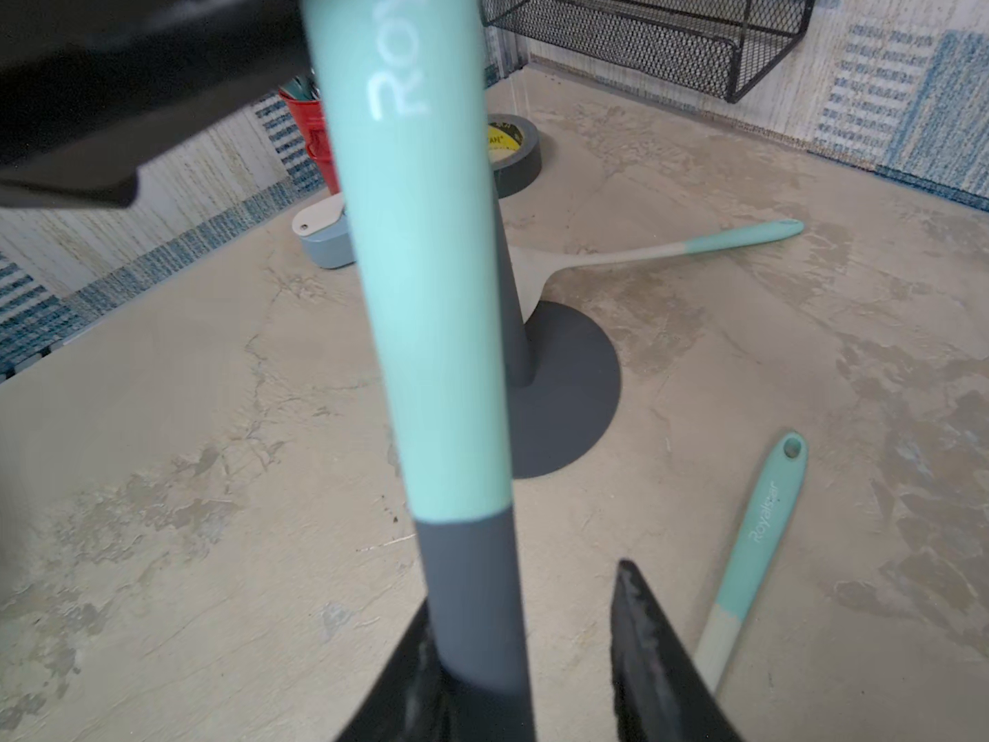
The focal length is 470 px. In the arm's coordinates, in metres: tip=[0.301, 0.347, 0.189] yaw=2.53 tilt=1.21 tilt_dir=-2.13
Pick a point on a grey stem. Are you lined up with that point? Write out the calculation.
Grey stem: pixel (474, 603)
Spot straight below the gripper: (544, 597)
Offset right in the image: about -0.005 m
Offset up in the image: about -0.011 m
Image right, in the arm's axes = (cos(yaw), sin(yaw)) = (cos(2.53), sin(2.53)) = (-0.819, 0.574)
Image up, in the arm's axes = (-sin(yaw), cos(yaw)) = (-0.574, -0.819)
Move = offset right * image right + offset up * image up = -0.005 * (-0.819, 0.574) + (-0.011) * (-0.574, -0.819) = (0.010, 0.006) m
Target = tip + move = (0.301, 0.347) + (0.010, 0.006) = (0.311, 0.353) m
Length of the move = sqrt(0.010^2 + 0.006^2) = 0.012 m
Lined up (within 0.02 m)? 0.012 < 0.02, so yes
